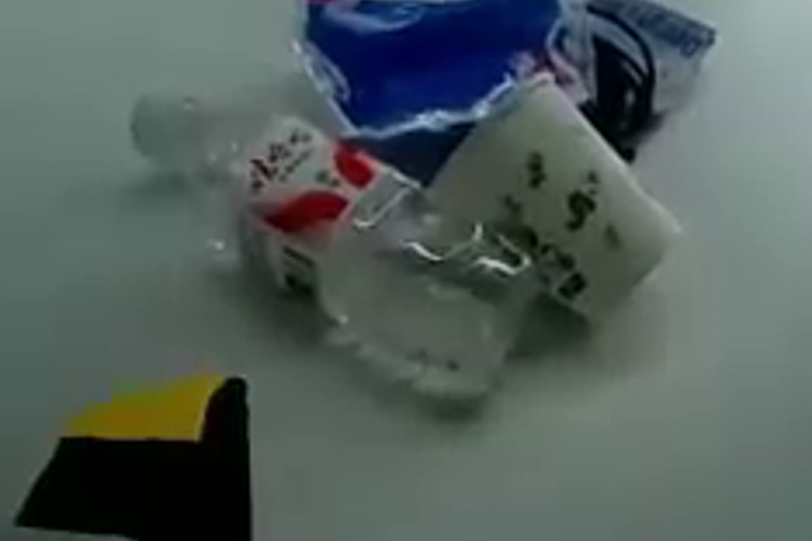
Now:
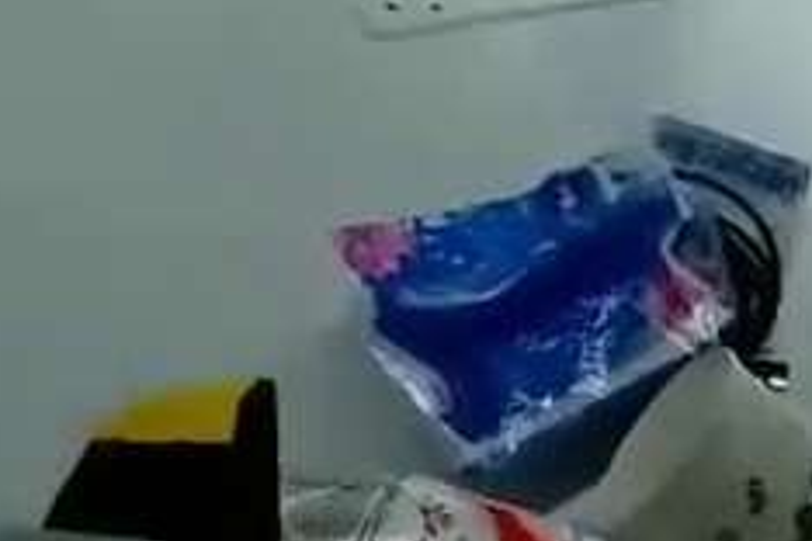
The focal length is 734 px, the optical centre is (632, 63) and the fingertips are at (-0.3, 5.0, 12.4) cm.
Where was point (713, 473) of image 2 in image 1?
[506, 150]
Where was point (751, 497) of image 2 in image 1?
[531, 171]
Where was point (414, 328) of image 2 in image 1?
[333, 40]
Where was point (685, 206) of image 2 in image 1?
[568, 13]
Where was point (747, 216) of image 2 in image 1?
[637, 47]
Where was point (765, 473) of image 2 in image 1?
[548, 155]
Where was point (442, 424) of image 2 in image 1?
[335, 106]
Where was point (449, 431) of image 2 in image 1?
[339, 113]
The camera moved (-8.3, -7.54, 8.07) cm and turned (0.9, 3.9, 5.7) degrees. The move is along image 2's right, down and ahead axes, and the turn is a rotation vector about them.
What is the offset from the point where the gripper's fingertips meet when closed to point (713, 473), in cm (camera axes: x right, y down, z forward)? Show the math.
Same point in image 1: (506, 150)
Lens distortion: too large to triangulate
Estimated depth ≈ 18.0 cm
Right of the camera ≈ 2.2 cm
Down from the camera ≈ 11.4 cm
From the fingertips = (right, down, depth) - fingertips = (2.2, 11.4, 18.0) - (-0.3, 5.0, 12.4) = (2.5, 6.4, 5.6) cm
Between the fingers? no
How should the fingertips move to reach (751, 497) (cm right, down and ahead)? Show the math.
Same point in image 1: (531, 171)
Lens distortion: too large to triangulate
Estimated depth ≈ 18.0 cm
Right of the camera ≈ 3.4 cm
Down from the camera ≈ 12.3 cm
From the fingertips = (right, down, depth) - fingertips = (3.4, 12.3, 18.0) - (-0.3, 5.0, 12.4) = (3.7, 7.3, 5.6) cm
Between the fingers? no
